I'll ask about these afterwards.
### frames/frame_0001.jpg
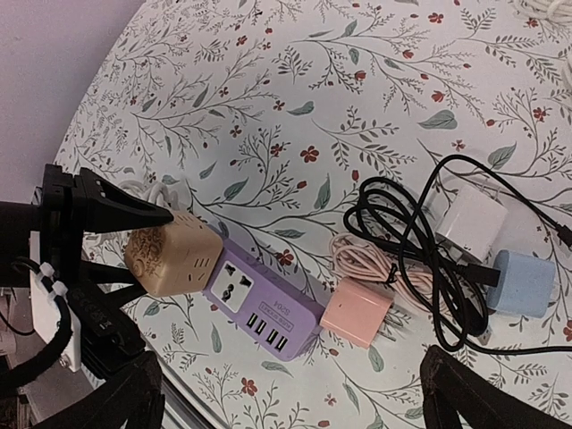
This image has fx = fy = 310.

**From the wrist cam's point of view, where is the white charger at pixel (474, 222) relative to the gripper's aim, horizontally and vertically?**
right: 0.13 m, up: 0.00 m

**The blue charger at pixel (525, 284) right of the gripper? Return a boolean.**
true

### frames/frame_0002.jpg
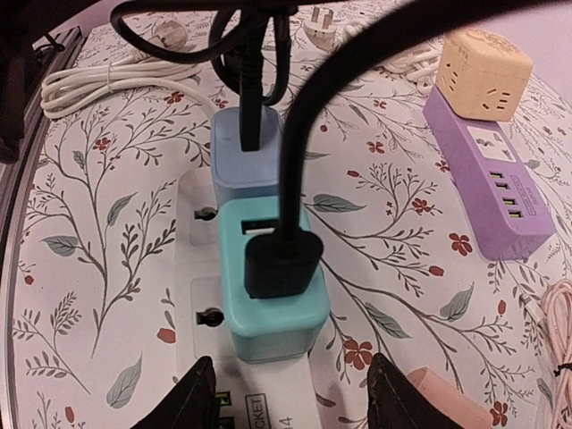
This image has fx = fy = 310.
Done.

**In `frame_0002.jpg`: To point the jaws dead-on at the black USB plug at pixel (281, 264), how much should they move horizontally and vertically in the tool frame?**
left: 0.00 m, up: 0.05 m

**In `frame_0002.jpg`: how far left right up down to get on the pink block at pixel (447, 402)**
right: 0.06 m, down: 0.02 m

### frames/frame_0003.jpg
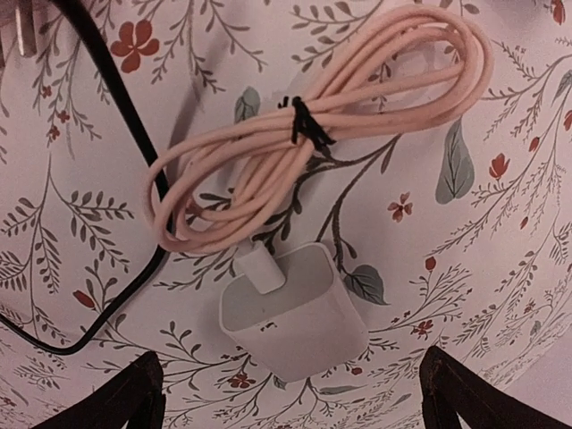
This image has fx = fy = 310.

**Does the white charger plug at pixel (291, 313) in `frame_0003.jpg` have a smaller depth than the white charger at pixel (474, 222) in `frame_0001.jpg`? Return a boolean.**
true

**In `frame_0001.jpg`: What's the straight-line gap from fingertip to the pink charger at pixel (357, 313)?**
approximately 0.13 m

